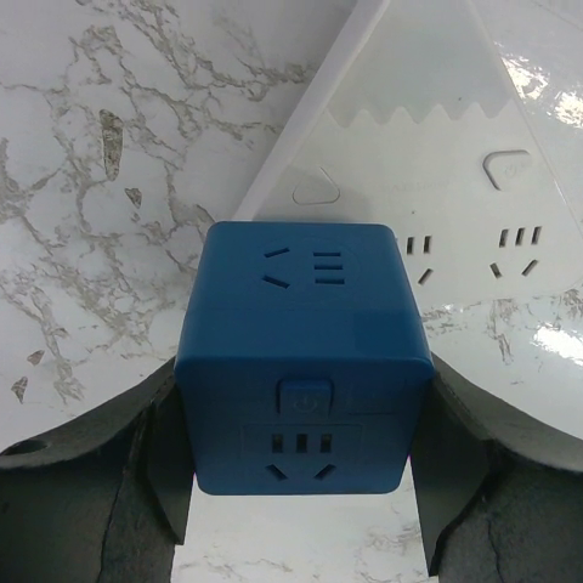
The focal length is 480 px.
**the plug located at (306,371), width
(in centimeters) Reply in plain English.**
For the plug located at (306,371), the width is 5.6 cm.

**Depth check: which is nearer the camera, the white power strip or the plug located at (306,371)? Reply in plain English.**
Of the plug located at (306,371) and the white power strip, the one nearer the lens is the plug.

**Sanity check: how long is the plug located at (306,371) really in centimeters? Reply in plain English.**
Physically, the plug located at (306,371) is about 7.8 cm in length.

